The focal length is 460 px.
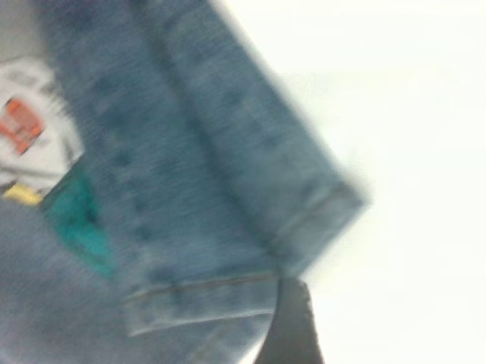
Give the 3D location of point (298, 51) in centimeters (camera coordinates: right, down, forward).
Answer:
(3.2, -7.4, 25.3)

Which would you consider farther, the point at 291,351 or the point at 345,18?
the point at 345,18

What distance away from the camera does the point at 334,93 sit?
254 mm

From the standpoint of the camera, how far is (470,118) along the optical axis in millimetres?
254

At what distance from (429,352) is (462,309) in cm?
3.2

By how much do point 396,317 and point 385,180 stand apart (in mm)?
79

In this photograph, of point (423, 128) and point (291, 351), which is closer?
point (291, 351)

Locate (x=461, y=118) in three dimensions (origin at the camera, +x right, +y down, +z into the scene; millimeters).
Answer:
(121, -37, 255)

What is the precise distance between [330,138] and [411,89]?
0.05m

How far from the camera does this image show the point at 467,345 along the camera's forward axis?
265 millimetres

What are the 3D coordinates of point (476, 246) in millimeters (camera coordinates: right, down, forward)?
(132, 34, 258)

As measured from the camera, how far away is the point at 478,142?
254mm

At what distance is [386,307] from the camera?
266 mm

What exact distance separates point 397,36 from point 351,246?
0.388ft

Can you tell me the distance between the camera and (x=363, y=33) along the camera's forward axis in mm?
252

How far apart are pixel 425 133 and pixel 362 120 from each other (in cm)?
3.5

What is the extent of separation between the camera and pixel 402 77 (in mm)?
254

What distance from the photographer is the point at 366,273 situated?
263 mm

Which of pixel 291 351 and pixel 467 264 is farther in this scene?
pixel 467 264

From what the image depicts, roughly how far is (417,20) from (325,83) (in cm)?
5.9

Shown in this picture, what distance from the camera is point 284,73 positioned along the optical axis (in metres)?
0.25
